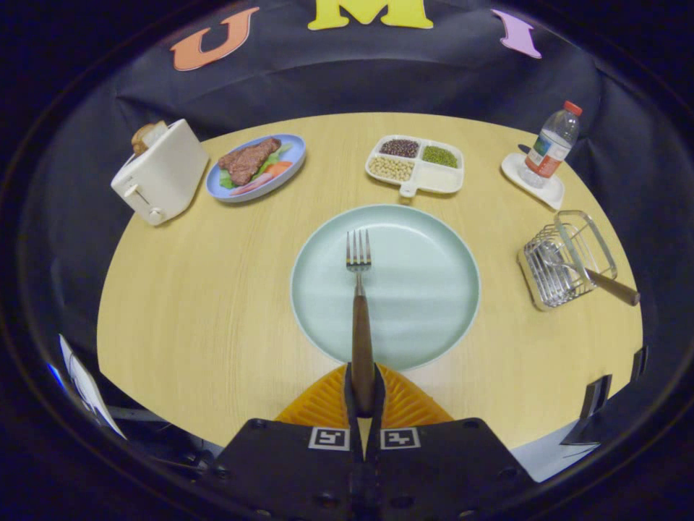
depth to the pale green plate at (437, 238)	10.5 inches.
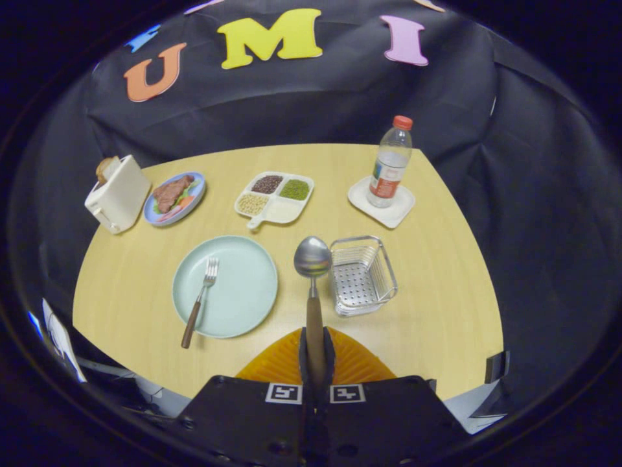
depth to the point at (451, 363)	8.3 inches.
